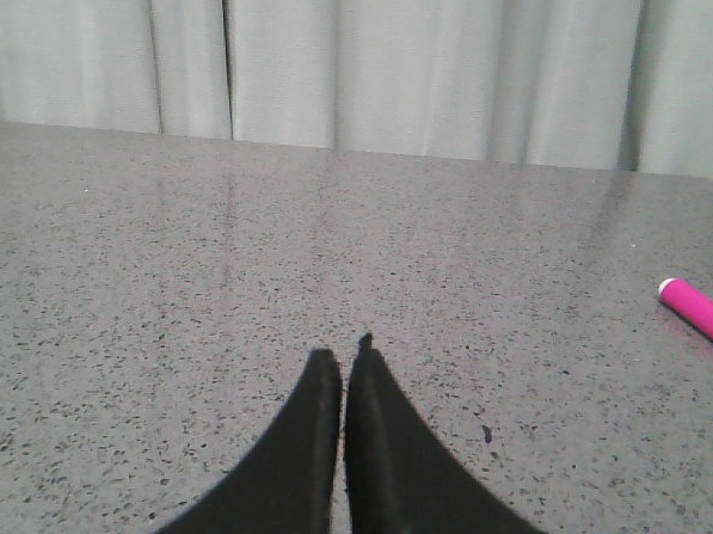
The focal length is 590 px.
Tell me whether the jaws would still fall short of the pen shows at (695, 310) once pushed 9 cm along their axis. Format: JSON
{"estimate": true}
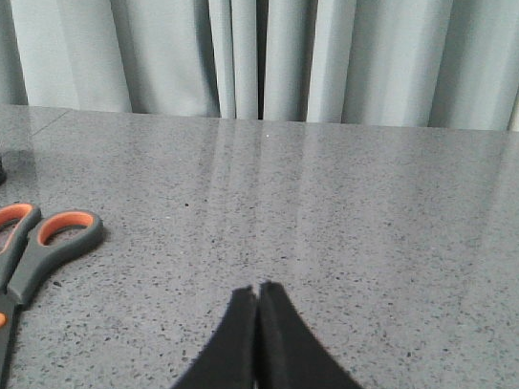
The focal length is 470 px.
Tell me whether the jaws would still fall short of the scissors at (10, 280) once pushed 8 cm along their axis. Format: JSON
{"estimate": true}
